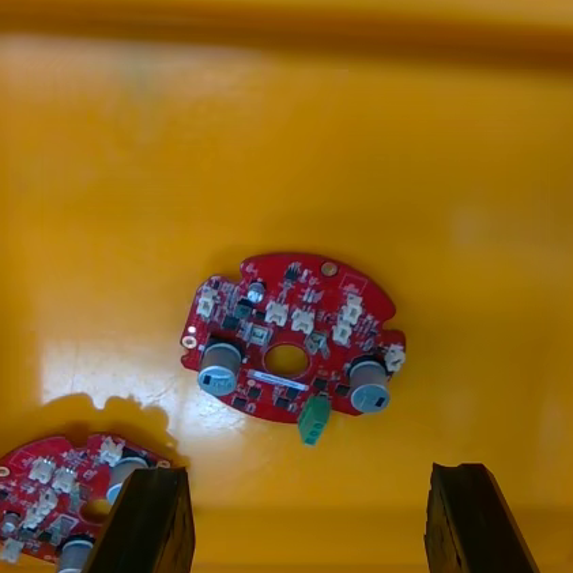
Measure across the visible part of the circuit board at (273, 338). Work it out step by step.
Real span ≈ 9.3 cm
Edge pixels: (181, 338), (403, 338)
Span in pixels = 403 − 181 = 222 px
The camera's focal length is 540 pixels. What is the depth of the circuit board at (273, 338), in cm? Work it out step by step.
Depth = focal length × real span / span in pixels = 540 × 9.3 / 222 = 22.6 cm
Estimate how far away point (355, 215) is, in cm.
21.7
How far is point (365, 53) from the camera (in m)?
0.194
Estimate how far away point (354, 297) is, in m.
0.213
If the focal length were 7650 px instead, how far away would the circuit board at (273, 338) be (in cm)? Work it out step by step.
Depth = focal length × real span / span in pixels = 7650 × 9.3 / 222 = 320.5 cm
